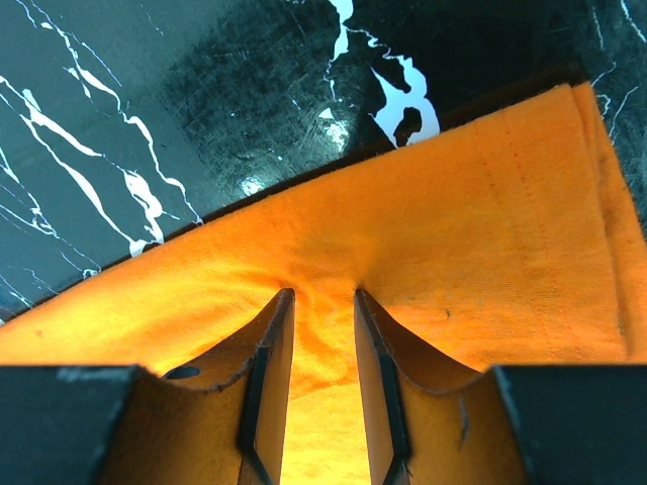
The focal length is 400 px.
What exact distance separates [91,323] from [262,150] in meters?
0.166

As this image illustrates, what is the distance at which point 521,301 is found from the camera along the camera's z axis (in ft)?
0.424

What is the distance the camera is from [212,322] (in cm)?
19.2

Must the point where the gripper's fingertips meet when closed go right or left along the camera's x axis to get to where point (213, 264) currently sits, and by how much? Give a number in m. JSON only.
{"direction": "left", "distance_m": 0.044}

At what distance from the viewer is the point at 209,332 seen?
0.648 feet

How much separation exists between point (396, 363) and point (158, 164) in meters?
0.112

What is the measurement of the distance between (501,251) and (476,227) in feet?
0.037

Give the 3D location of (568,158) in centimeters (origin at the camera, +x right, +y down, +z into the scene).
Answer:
(6.1, -2.3, 10.0)

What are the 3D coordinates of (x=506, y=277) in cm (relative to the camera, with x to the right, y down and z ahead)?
(5.7, 1.0, 12.5)

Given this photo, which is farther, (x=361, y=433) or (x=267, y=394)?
(x=361, y=433)

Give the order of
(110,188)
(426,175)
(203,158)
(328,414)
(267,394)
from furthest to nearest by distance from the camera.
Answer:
(328,414) → (110,188) → (203,158) → (426,175) → (267,394)

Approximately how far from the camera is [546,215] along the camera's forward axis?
0.359ft

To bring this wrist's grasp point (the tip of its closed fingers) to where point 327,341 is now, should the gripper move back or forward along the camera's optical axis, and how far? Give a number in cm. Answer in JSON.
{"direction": "forward", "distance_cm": 2.6}

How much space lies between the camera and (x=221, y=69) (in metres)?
0.114

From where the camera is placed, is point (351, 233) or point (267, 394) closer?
point (267, 394)

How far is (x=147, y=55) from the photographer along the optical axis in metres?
0.118

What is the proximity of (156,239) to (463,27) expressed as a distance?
0.460ft

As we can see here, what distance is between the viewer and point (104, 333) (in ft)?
0.742

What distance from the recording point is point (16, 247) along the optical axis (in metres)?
0.208

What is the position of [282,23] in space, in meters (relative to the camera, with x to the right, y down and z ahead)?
(-0.012, -0.058, 0.101)

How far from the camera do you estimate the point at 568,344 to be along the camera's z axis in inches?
5.28

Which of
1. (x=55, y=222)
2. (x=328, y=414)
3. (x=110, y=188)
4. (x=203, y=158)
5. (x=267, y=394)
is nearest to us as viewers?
(x=267, y=394)

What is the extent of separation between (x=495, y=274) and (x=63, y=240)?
0.637 feet

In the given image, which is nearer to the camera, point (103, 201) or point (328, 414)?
point (103, 201)

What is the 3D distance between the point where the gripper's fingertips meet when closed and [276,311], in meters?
0.033

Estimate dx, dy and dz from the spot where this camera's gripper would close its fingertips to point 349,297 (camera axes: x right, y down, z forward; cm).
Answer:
(1.0, 0.0, 0.4)

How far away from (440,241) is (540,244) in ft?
0.093
